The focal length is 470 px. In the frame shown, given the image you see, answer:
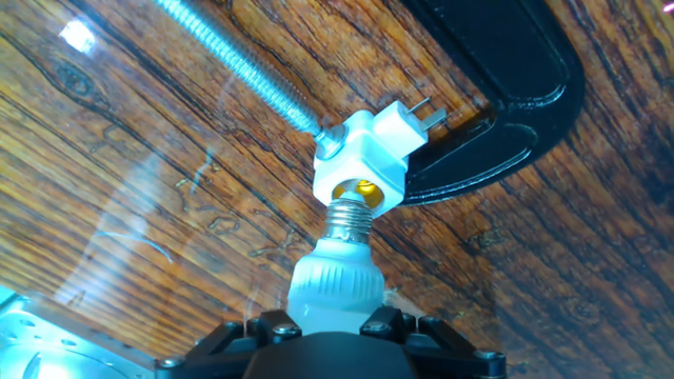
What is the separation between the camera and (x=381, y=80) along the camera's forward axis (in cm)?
26.2

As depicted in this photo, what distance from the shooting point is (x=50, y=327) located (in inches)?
19.38

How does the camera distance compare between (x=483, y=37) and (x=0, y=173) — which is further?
(x=0, y=173)

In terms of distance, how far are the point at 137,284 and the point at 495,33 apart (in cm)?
37.0

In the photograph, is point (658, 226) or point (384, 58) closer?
point (384, 58)

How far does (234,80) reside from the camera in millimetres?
272

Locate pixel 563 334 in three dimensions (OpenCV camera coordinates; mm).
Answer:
(196, 131, 419)

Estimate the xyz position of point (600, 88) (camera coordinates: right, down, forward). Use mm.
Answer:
(138, -51, 253)

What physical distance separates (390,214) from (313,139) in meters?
0.08

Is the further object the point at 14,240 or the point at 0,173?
the point at 14,240

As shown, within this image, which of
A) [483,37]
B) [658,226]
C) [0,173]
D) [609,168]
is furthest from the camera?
[0,173]

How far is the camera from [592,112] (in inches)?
10.35

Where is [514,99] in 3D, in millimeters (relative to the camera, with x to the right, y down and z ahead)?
(90, -44, 246)

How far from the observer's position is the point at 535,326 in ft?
1.36

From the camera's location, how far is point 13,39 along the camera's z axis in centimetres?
26.7

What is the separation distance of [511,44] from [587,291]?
237 mm

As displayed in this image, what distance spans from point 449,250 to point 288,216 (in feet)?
0.40

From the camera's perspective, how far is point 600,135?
10.74 inches

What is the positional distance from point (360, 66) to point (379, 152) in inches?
1.86

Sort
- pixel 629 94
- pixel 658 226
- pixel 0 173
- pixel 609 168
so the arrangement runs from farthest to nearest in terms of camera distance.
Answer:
pixel 0 173 > pixel 658 226 > pixel 609 168 > pixel 629 94

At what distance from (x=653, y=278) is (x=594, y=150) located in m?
0.14

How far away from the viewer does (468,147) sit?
267 millimetres

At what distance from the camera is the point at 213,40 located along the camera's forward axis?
233 millimetres
